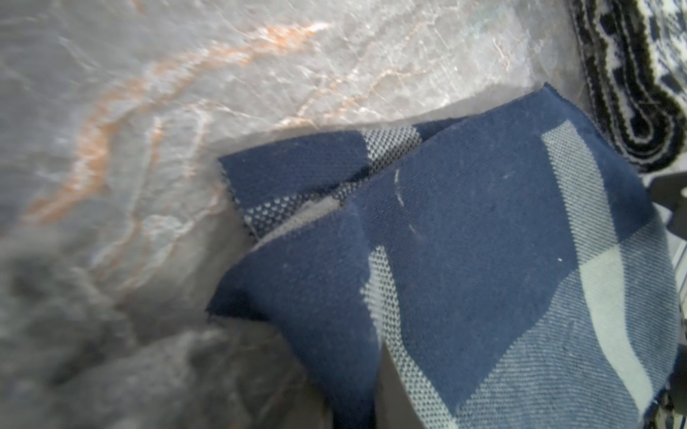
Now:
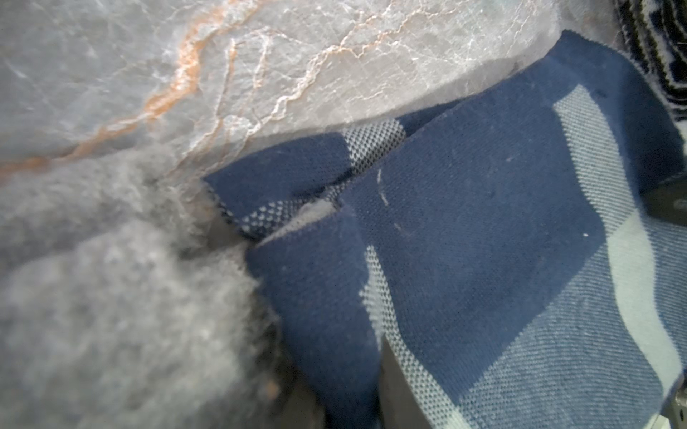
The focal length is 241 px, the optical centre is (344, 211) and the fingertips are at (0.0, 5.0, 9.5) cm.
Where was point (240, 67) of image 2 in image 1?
[166, 153]
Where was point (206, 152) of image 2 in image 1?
[115, 267]
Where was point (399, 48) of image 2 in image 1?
[367, 115]
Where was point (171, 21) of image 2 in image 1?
[68, 100]
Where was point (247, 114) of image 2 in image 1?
[174, 211]
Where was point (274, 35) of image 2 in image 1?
[214, 109]
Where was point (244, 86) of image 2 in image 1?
[172, 176]
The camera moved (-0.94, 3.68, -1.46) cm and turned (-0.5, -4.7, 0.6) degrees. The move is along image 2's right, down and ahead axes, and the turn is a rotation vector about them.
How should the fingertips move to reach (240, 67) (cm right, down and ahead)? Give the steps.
Match in image 1: (166, 153)
Lens distortion: small
With the camera's turn undone = (166, 153) rotated by (0.5, 4.7, -0.6) degrees = (194, 156)
Disparity in y = 156 - 67 = 89 px
Pixels from centre = 156 - 211 = -55 px
Depth = (focal length * move down - pixels from centre * move ahead) / disparity = (241 * 3.68 - (-55) * (-1.46)) / 89 = (886.88 - 80.3) / 89 = 806.58 / 89 = 9.1 cm
Right of the camera ~ -3.9 cm
Down from the camera ~ -5.1 cm
Offset = (right, down, depth) - fingertips = (-3.9, -5.1, 9.1) - (0.0, 5.0, 9.5) = (-3.9, -10.1, -0.4) cm
Would closing now pinch that exact spot? no
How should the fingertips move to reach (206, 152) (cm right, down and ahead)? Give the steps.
Match in image 1: (115, 267)
Lens distortion: small
With the camera's turn undone = (115, 267) rotated by (0.5, 4.7, -0.6) degrees = (151, 263)
Disparity in y = 263 - 152 = 111 px
Pixels from centre = 263 - 211 = 52 px
Depth = (focal length * move down - pixels from centre * move ahead) / disparity = (241 * 3.68 - 52 * (-1.46)) / 111 = (886.88 - (-75.92)) / 111 = 962.8 / 111 = 8.7 cm
Right of the camera = (x - centre x) * depth / focal length = (206 - 344) * 8.7 / 241 = -5.0 cm
Down from the camera = (y - centre y) * depth / focal length = (152 - 211) * 8.7 / 241 = -2.1 cm
Offset = (right, down, depth) - fingertips = (-5.0, -2.1, 8.7) - (0.0, 5.0, 9.5) = (-5.0, -7.1, -0.8) cm
Would closing now pinch that exact spot? no
